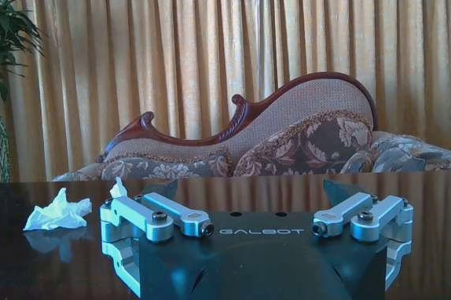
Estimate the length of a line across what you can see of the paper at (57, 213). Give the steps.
True span ≈ 4.9 cm
Edges: (57, 193), (57, 228)
Span in the image = 228 - 193 = 35 px
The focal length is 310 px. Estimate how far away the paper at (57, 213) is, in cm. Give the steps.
Distance from the camera = focal length * true span / span in the image = 310 * 4.9 / 35 = 43.4 cm
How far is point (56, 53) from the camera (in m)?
2.44
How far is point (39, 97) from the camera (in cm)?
247.6
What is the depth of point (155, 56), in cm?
240.0
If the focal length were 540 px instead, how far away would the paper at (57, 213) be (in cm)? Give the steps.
Distance from the camera = focal length * true span / span in the image = 540 * 4.9 / 35 = 75.6 cm
